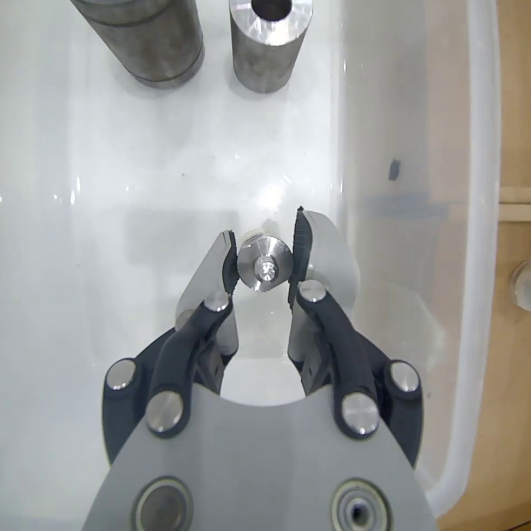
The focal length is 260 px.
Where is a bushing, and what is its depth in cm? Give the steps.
Location: (270, 36)
Opposite edges: (231, 30), (309, 26)
Size in pixels = sqrt((309 - 231)^2 + (30 - 26)^2) = 78 px
Real size ≈ 3.6 cm
Distance from the camera = focal length * real size / size in pixels = 260 * 3.6 / 78 = 12.0 cm
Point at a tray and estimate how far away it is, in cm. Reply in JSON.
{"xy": [481, 117], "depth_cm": 7.8}
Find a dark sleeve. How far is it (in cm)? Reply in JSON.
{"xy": [131, 19], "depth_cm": 9.9}
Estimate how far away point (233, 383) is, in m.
0.18
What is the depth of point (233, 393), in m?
0.18
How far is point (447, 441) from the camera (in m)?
0.09
